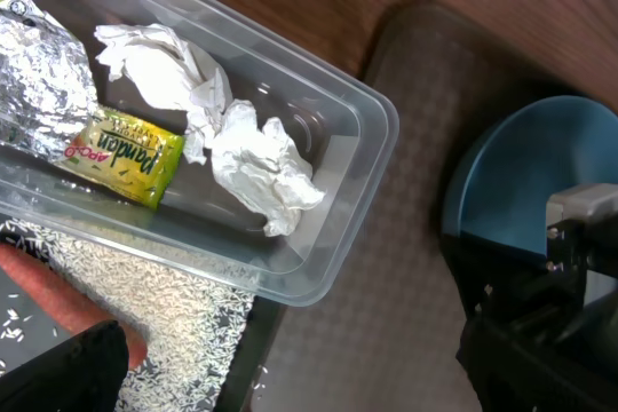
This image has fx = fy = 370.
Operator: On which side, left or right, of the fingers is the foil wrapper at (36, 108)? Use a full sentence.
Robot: Relative to my fingers, the foil wrapper at (36, 108) is on my left.
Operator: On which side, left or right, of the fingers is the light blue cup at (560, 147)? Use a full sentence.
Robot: Relative to my fingers, the light blue cup at (560, 147) is on my right.
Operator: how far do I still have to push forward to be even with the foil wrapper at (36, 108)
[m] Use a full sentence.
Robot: The forward offset of the foil wrapper at (36, 108) from the gripper's fingertips along the gripper's pointing direction is 0.172 m.
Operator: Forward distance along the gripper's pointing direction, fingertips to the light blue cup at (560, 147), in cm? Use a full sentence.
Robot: The forward offset of the light blue cup at (560, 147) from the gripper's fingertips along the gripper's pointing direction is 26.3 cm.
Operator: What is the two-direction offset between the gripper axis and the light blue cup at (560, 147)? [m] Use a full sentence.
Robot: The sideways and vertical offset from the gripper's axis to the light blue cup at (560, 147) is 0.250 m to the right and 0.029 m down.
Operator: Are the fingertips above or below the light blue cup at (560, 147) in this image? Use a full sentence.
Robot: The fingertips appear below the light blue cup at (560, 147) in the image.
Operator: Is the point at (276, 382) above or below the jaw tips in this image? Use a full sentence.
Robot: In the image, the point at (276, 382) is below the jaw tips.
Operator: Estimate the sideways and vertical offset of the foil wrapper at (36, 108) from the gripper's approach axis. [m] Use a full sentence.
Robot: Aligning the claw with the foil wrapper at (36, 108) in the gripper's frame takes 0.166 m to the left and 0.024 m up.
